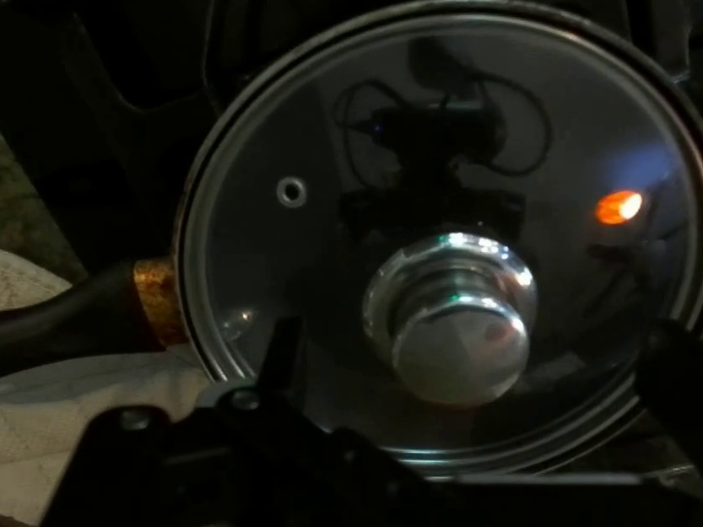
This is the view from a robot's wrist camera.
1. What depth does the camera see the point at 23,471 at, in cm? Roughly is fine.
39 cm
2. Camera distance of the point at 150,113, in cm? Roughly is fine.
27 cm
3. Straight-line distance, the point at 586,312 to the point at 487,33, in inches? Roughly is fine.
4 in
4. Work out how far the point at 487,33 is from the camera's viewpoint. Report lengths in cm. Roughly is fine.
19 cm
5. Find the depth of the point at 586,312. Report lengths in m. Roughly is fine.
0.24 m
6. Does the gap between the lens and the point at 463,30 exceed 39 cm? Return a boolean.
False
